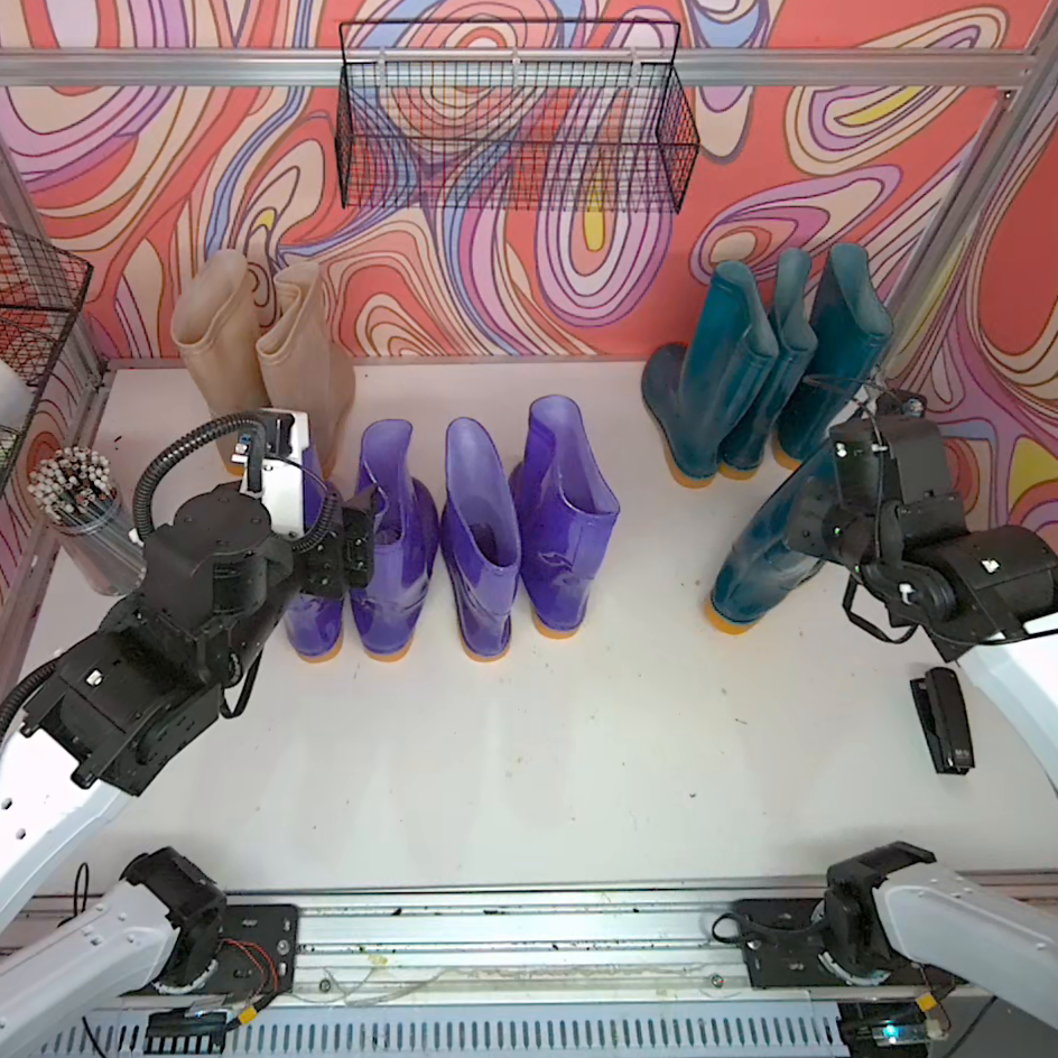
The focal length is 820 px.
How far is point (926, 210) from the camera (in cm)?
107.8
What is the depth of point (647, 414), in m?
1.157
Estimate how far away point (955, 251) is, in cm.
108.4
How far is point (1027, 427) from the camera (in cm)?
94.9
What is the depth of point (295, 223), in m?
1.092
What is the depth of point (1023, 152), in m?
0.962
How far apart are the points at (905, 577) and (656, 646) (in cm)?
46.3
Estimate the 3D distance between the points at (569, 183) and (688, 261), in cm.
22.0
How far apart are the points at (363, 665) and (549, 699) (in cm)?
21.3
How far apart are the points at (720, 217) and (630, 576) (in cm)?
49.0
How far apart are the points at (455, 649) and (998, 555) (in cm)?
57.8
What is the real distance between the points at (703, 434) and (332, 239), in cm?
54.9
